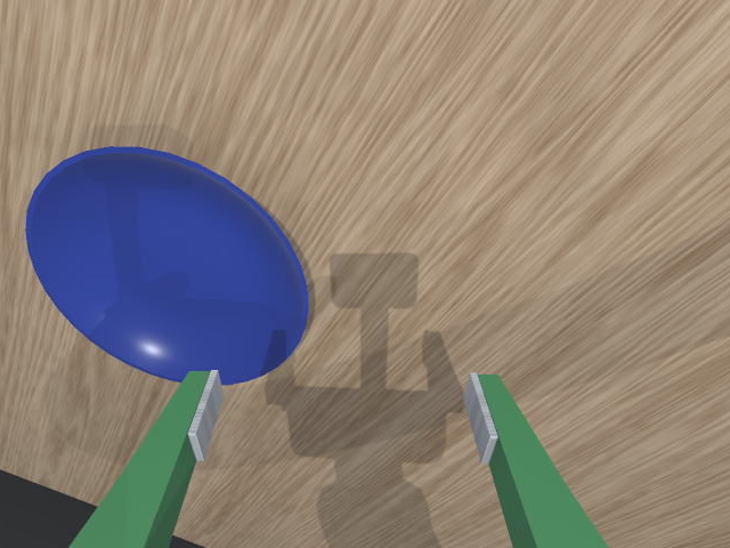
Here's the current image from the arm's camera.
1. How far back from the lens is the bowl at (167, 265)? Measure in cm. Tell me briefly.
The estimated depth of the bowl at (167, 265) from the camera is 26.2 centimeters.
2. camera to the surface at (560, 338) distance pls
Measure in cm. Tell me briefly.
The camera is separated from the surface at (560, 338) by 27.2 centimeters.
3. Is the gap between the camera and the surface at (600, 498) smaller than 49 centimeters? Answer yes or no.
yes
4. Estimate how far from the lens the surface at (456, 2) is. Measure in cm. Tell me briefly.
The camera sees the surface at (456, 2) at a depth of 17.8 centimeters.
